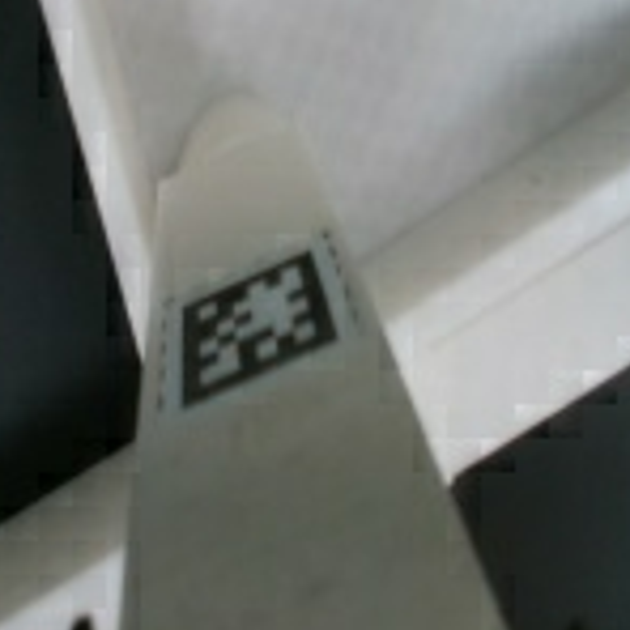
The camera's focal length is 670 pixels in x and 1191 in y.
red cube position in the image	Red cube not visible.
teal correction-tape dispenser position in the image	Not in frame.
